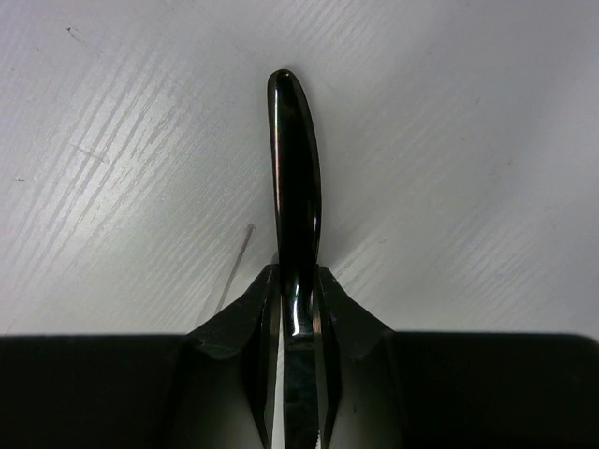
[request] Tell me how far it is between the knife seen at (295, 168) and the spot at pixel (97, 47). Give it in centimetres. A rough figure will do.
[reply] 7 centimetres
[request] Tell me how far it is between the spot at pixel (46, 205) and the spot at pixel (215, 286). Give it in centimetres. A rough figure will do.
[reply] 7 centimetres
[request] Tell me how far it is between the spot at pixel (550, 247) and the spot at pixel (413, 135). Give it in centimetres. A rough figure will do.
[reply] 8 centimetres
[request] Tell me how far it is between the spot at pixel (193, 141) and the spot at pixel (330, 289). Give it in centimetres. A rough figure will do.
[reply] 7 centimetres
[request] Distance of the knife seen at (295, 168) from the lens? Give it in centimetres. A rough figure will do.
[reply] 13 centimetres
[request] How far from the camera would you say the spot at pixel (193, 141) is? Give it in centimetres. A rough figure will do.
[reply] 13 centimetres
[request] Looking at this photo, is the spot at pixel (215, 286) or the spot at pixel (413, 135) farther from where the picture was taken?
[reply] the spot at pixel (215, 286)
[request] From the camera's viewpoint, is the spot at pixel (550, 247) closer in than the spot at pixel (330, 289)?
[reply] nope
